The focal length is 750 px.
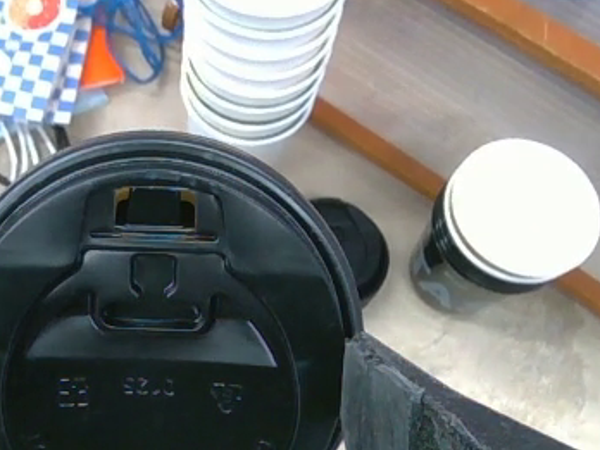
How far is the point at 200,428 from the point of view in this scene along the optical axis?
0.144 meters

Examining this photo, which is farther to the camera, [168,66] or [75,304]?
[168,66]

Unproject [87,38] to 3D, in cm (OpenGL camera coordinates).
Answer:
(-17.0, 14.9, -58.8)

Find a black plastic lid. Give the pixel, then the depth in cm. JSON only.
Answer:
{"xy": [152, 338], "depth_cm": 14.0}

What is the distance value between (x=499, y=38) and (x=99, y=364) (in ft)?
1.977

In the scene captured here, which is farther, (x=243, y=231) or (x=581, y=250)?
(x=581, y=250)

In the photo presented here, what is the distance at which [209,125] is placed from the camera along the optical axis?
484 mm

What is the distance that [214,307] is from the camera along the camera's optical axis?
14.2 centimetres

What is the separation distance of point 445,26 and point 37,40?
344 millimetres

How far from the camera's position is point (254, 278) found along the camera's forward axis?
14.2 centimetres

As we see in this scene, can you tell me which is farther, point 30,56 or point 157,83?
point 157,83

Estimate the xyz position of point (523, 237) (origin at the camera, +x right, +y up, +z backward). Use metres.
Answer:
(0.127, -0.008, -0.469)

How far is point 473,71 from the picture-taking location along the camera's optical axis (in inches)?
26.30

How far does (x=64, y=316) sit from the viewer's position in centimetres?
13.7

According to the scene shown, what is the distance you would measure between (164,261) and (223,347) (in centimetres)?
2.0

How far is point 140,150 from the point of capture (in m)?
0.138

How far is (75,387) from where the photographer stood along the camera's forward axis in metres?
0.138

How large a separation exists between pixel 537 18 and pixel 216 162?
1.329ft
